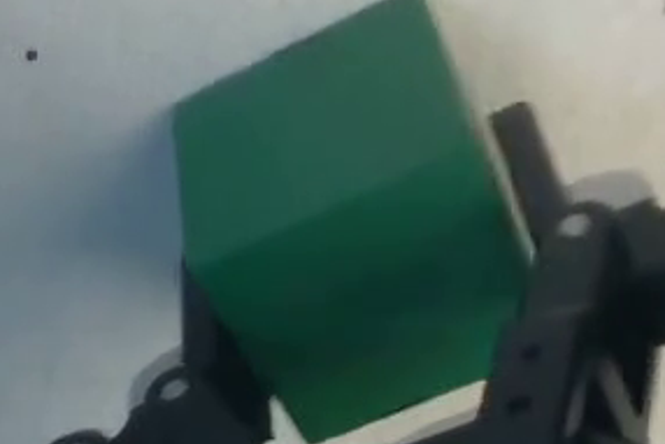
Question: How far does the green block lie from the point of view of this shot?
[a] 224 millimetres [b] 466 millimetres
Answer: a

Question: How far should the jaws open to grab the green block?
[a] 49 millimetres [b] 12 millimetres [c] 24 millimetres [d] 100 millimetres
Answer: a

